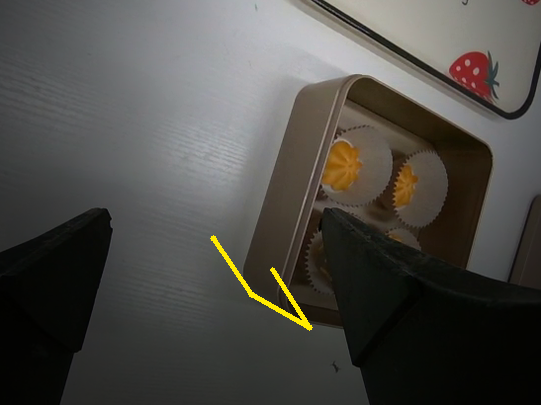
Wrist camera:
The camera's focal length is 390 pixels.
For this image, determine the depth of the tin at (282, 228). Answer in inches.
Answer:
11.1
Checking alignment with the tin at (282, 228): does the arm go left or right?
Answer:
right
